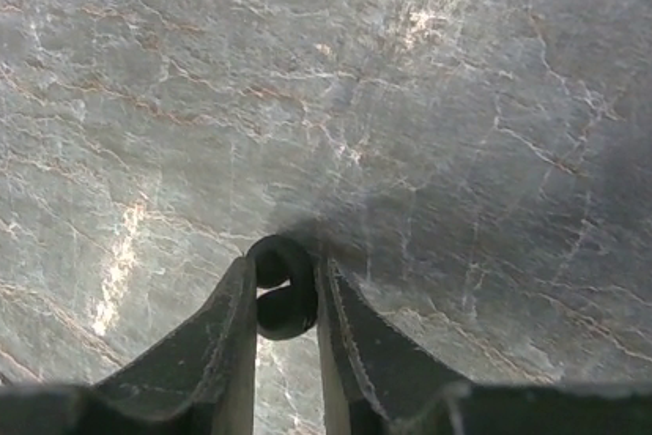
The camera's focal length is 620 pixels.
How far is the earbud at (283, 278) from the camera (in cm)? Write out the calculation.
True size ≈ 2.6 cm
Edge pixels: (277, 233), (291, 338)
Apparent size = √((291 − 277)² + (338 − 233)²) = 106 px
Depth = focal length × true size / apparent size = 620 × 2.6 / 106 = 15.2 cm
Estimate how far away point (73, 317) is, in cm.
21.9
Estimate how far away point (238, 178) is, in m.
0.16
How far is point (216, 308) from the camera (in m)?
0.11
